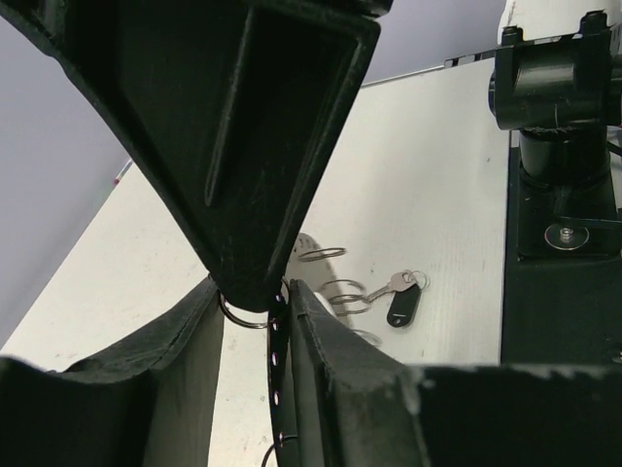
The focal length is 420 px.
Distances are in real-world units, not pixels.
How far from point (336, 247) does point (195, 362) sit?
1.269 ft

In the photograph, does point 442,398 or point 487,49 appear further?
point 487,49

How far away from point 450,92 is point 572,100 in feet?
0.907

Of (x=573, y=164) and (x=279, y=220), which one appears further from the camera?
(x=573, y=164)

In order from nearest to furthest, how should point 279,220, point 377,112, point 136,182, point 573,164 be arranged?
point 279,220, point 573,164, point 377,112, point 136,182

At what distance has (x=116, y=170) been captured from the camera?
0.866 meters

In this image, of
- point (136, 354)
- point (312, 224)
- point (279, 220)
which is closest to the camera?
point (136, 354)

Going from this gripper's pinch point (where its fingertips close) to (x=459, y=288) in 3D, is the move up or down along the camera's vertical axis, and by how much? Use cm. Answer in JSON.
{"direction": "down", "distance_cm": 3.0}

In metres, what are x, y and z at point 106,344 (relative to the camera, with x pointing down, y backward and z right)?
(0.146, -0.523, -0.267)

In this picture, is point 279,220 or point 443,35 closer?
point 279,220

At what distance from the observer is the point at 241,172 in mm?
99

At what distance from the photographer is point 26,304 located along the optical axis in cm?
68.9

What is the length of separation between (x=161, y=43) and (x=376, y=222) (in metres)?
0.399

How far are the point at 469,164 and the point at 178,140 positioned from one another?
0.429 meters

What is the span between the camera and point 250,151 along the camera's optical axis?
9.7cm

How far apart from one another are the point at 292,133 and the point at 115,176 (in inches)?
34.56

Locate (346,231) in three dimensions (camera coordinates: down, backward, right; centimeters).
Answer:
(-0.3, -48.2, 3.9)

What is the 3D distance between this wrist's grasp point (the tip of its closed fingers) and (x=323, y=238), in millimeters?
342

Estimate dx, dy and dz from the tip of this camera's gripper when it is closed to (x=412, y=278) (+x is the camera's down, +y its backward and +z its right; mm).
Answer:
(24, -255, 113)

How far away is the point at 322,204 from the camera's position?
527 mm

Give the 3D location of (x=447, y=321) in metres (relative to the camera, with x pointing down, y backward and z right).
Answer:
(0.074, -0.366, 0.114)

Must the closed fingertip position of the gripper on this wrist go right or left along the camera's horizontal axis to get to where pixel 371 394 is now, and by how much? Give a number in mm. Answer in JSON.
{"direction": "right", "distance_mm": 25}

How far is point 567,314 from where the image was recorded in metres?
0.331

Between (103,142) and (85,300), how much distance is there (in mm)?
381

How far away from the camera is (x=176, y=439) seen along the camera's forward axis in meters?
0.072

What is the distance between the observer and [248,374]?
40.9 centimetres

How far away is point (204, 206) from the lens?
104 millimetres
